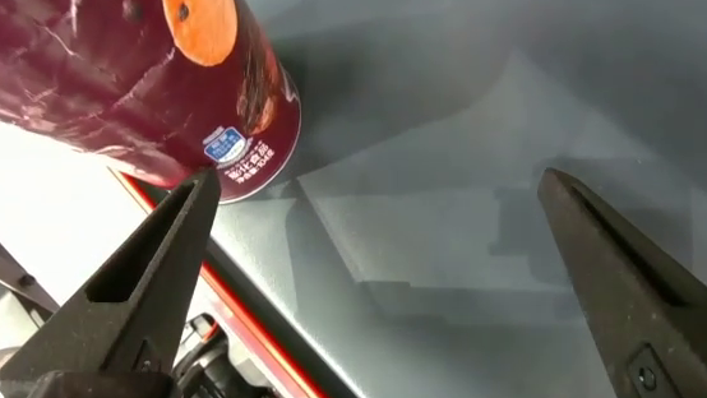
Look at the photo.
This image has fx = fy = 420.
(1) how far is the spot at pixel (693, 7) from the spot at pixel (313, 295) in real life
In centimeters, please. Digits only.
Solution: 18.3
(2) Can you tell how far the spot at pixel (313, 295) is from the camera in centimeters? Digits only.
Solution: 15.2
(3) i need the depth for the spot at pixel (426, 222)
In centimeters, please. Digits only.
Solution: 15.4
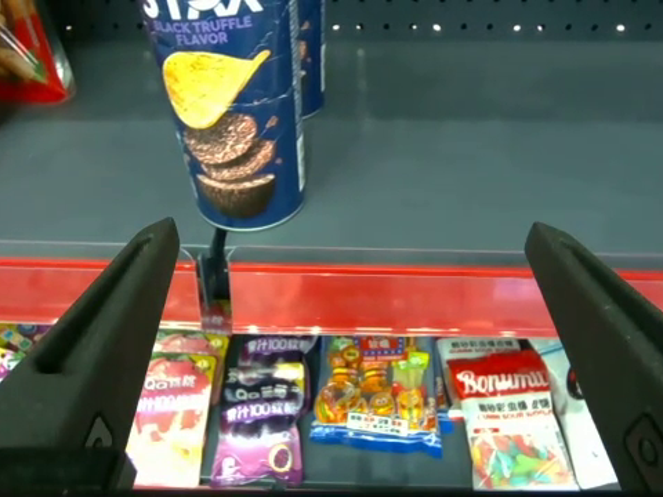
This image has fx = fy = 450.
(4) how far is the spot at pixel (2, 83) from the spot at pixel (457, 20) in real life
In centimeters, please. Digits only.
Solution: 40.4
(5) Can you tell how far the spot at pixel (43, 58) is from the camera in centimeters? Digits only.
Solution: 37.6
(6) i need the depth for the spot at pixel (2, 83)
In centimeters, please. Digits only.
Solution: 36.0
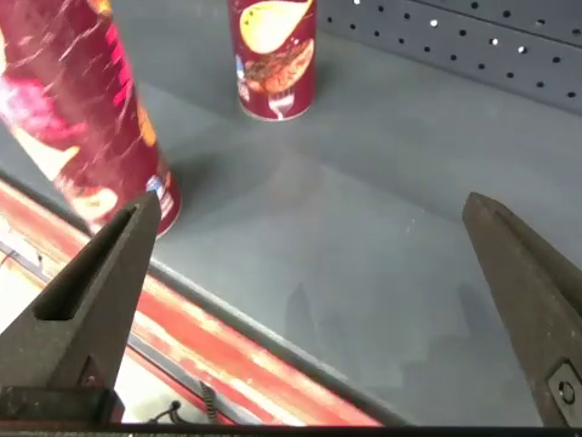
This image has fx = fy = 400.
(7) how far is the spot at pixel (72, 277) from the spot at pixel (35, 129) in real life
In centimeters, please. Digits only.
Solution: 12.5
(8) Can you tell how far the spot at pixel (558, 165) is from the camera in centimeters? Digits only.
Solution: 31.7
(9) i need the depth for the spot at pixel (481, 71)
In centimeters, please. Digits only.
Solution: 35.8
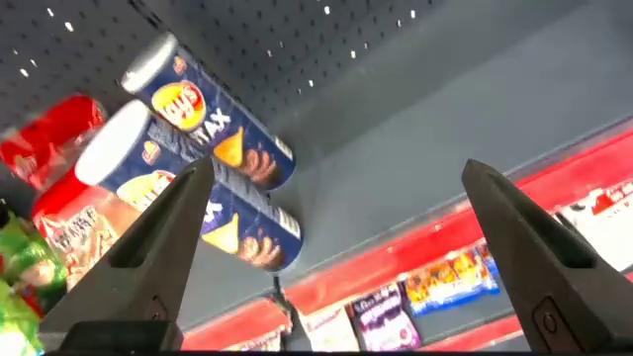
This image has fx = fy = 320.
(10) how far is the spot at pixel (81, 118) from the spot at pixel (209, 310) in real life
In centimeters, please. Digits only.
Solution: 34.4
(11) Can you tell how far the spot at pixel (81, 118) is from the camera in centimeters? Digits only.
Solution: 48.7
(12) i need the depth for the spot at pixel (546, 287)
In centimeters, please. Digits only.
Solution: 8.1
